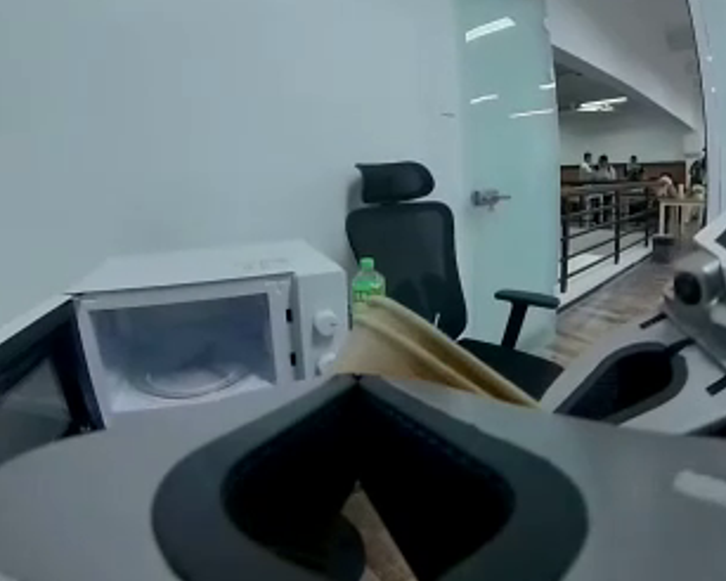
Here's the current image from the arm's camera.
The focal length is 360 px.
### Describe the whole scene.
A white microwave with its door open stands against a pale wall, next to a green-capped bottle and a black office chair with a headrest. Behind the chair is a frosted glass door, and beyond it a larger room with dark railings and a few people in the distance. Grey and black parts of the camera-carrying device fill the foreground.

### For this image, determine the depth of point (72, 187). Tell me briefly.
Point (72, 187) sits about 85.4cm away.

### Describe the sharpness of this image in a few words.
Somewhat soft and blurry

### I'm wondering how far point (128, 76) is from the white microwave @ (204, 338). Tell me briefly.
About 82.5cm apart.

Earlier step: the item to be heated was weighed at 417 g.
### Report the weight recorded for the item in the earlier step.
417 g

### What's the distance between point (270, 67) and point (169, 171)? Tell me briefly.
roughly 50.4cm

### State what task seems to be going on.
The task seems to involve using the open microwave, perhaps putting something in or taking something out.

